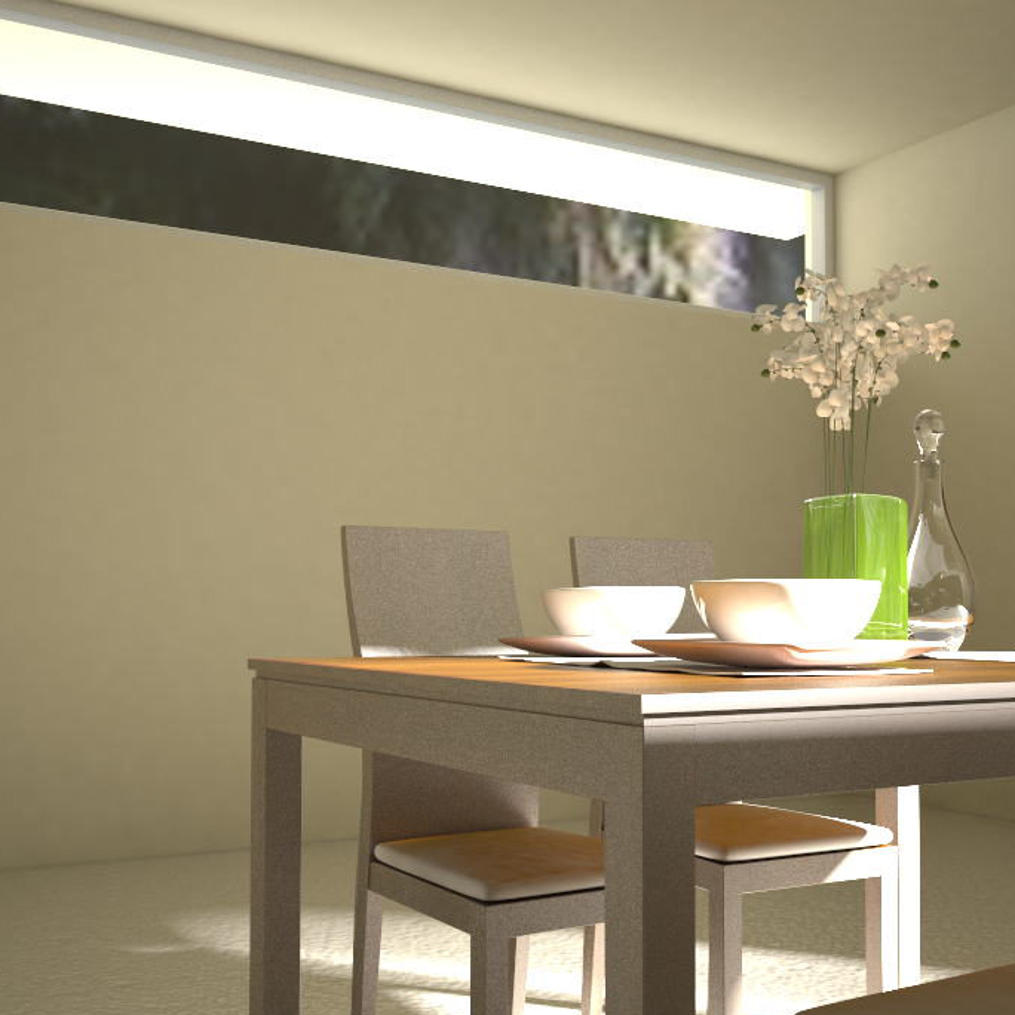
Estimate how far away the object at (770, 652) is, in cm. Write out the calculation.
Opposite edges: (634, 642), (944, 648)
Real size ≈ 39.1 cm
Size in the image = √((944 − 634)² + (648 − 642)²) = 310 px
Focal length ≈ 1320 px
Distance = focal length × real size / size in the image = 1320 × 39.1 / 310 = 166.5 cm
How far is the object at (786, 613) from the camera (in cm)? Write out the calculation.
Opposite edges: (692, 596), (879, 596)
Real size ≈ 23.6 cm
Size in the image = 879 − 692 = 187 px
Distance = focal length × real size / size in the image = 1320 × 23.6 / 187 = 166.6 cm
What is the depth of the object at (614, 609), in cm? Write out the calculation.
Opposite edges: (543, 604), (682, 604)
Real size ≈ 22.5 cm
Size in the image = 682 − 543 = 139 px
Distance = focal length × real size / size in the image = 1320 × 22.5 / 139 = 213.7 cm
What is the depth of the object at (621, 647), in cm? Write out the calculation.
Opposite edges: (500, 642), (716, 639)
Real size ≈ 34.8 cm
Size in the image = √((716 − 500)² + (642 − 639)²) = 216 px
Distance = focal length × real size / size in the image = 1320 × 34.8 / 216 = 212.7 cm
